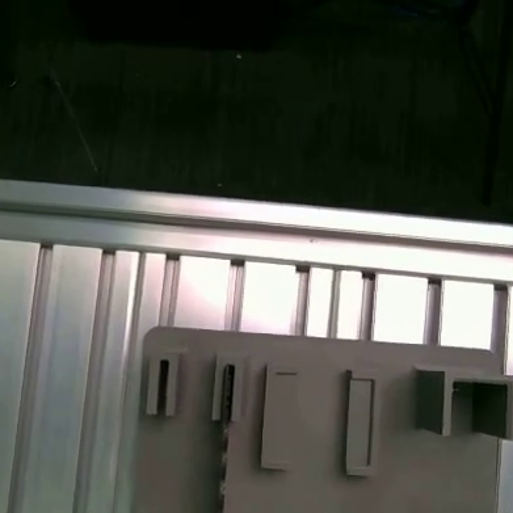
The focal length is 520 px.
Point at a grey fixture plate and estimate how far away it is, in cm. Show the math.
Position in the image: (361, 433)
Opposite edges: (136, 474), (495, 492)
Apparent size = sqrt((495 - 136)^2 + (492 - 474)^2) = 359 px
Physical size: about 20.7 cm
Distance = focal length * physical size / apparent size = 520 * 20.7 / 359 = 30.0 cm
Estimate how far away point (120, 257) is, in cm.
31.8
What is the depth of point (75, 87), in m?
1.157
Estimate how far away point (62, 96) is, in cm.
115.7
